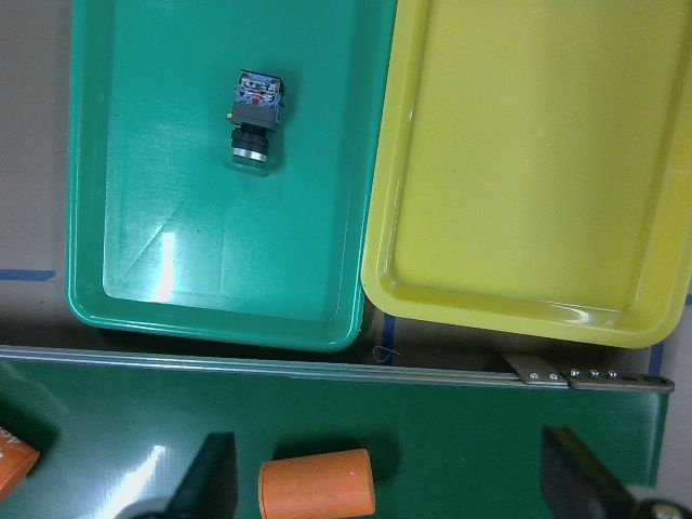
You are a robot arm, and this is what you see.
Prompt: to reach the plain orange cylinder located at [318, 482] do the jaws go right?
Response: Nope.

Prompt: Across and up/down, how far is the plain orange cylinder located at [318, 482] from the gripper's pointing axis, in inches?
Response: 1.4 in to the left, 4.9 in down.

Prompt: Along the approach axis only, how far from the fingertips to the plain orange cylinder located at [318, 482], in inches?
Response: 7.6 in.

